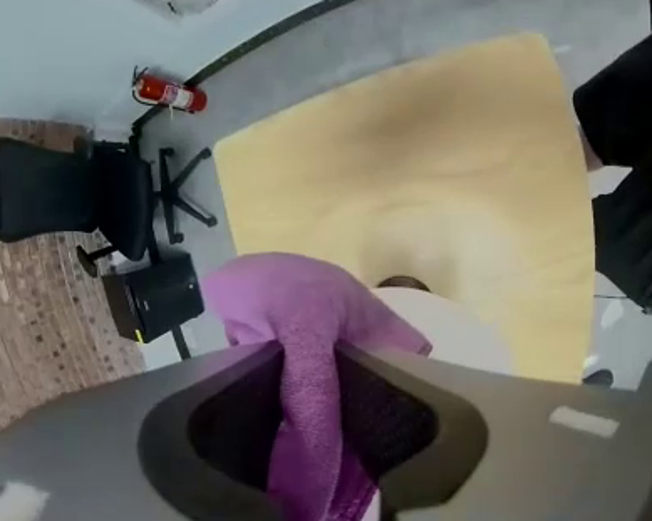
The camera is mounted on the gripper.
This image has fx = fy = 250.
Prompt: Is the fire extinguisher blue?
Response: No, it's red.

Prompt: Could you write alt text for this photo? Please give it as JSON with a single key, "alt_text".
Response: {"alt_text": "A gripper holding a purple cloth above a pale wooden table, with a black office chair and a red fire extinguisher nearby."}

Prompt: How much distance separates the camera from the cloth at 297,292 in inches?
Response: around 4.3 in

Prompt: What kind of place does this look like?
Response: It looks like an indoor workspace with a pale wooden table on a grey floor.

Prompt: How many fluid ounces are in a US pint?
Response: 16 US fluid ounces

